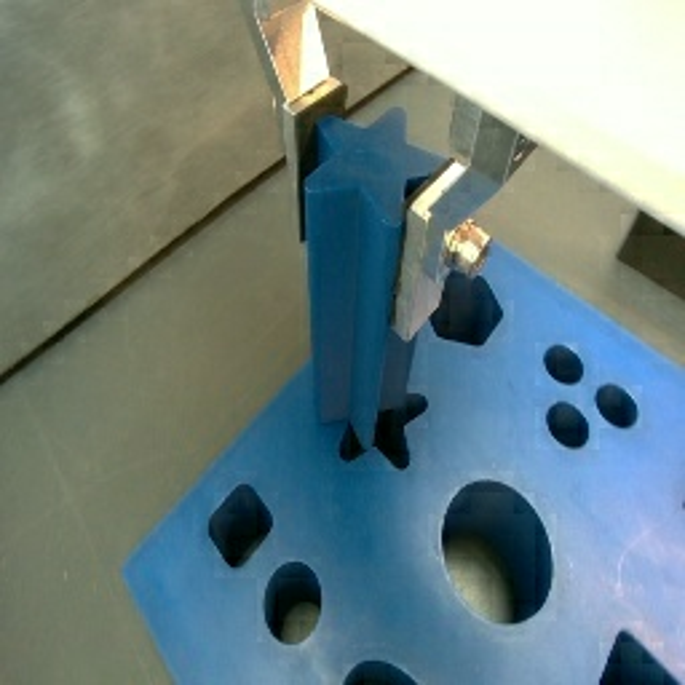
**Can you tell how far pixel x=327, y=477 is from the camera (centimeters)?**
18.4 centimetres

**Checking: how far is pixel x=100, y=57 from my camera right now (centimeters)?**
29.9 centimetres

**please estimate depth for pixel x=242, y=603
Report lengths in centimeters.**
16.2 centimetres

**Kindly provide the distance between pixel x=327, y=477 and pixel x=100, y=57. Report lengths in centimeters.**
28.4 centimetres

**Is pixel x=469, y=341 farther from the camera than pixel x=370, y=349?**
yes

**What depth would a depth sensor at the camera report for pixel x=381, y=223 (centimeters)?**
11.3 centimetres

